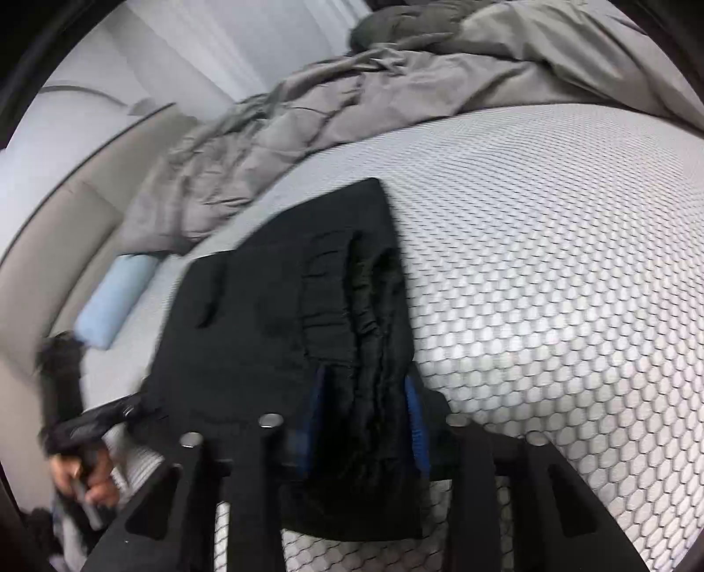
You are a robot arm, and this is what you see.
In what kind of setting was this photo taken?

The photo shows the top of a bed, with bedding pushed to one side.

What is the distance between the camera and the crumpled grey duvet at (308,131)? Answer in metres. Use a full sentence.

The camera sees the crumpled grey duvet at (308,131) at a depth of 0.489 m.

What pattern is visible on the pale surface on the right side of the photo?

A honeycomb-like pattern

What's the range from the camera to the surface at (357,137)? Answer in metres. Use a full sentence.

The surface at (357,137) has a depth from the camera of 0.447 m.

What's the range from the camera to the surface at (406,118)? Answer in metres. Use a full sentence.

The surface at (406,118) has a depth from the camera of 0.383 m.

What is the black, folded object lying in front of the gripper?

A piece of black fabric, apparently a garment

